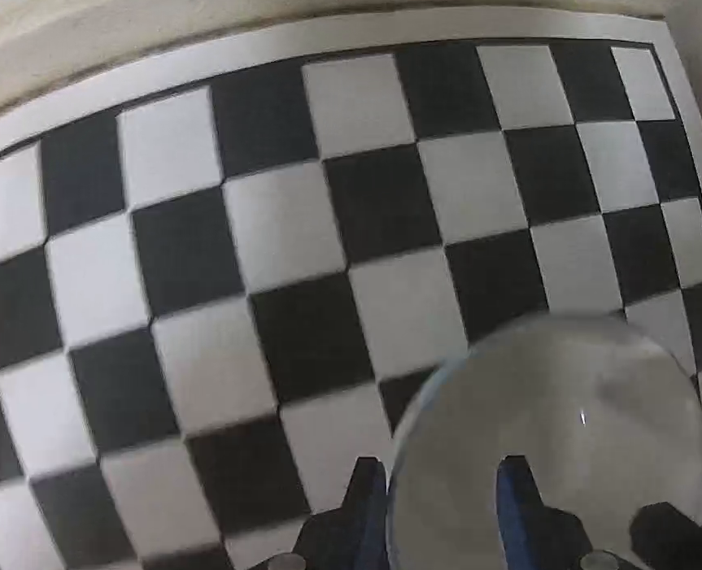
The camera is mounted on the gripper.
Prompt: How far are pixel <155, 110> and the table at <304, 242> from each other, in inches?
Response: 3.9 in

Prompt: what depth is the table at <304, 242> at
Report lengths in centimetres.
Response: 22.2 cm

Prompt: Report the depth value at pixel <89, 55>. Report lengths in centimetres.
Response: 20.7 cm

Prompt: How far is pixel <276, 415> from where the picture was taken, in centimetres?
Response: 21.3 cm

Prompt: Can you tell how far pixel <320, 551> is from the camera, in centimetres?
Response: 8.1 cm

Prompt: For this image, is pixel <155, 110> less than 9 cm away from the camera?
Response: No

